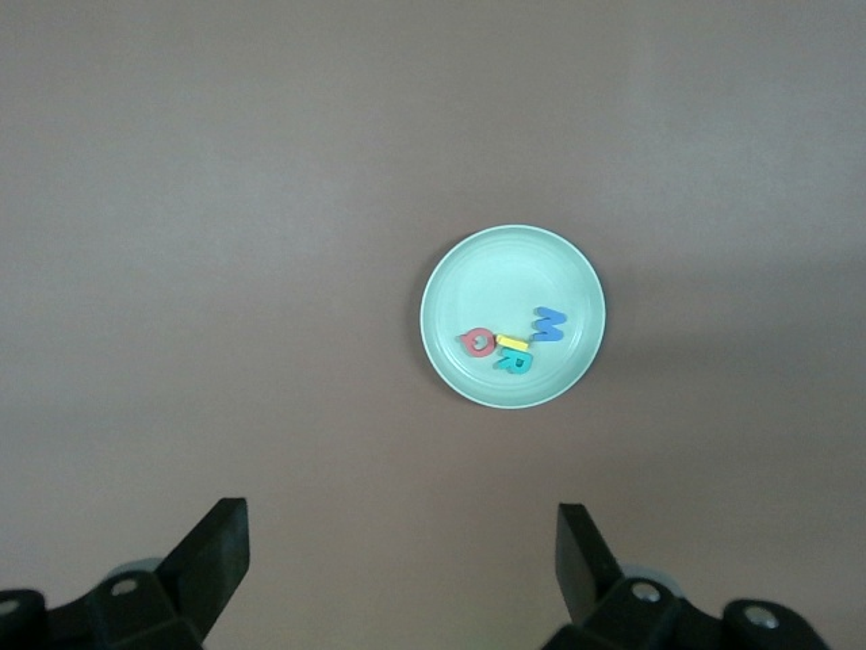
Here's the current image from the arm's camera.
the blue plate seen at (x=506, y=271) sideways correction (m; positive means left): -0.086
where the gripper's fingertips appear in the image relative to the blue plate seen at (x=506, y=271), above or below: below
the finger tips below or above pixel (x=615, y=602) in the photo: above
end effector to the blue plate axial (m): 0.421
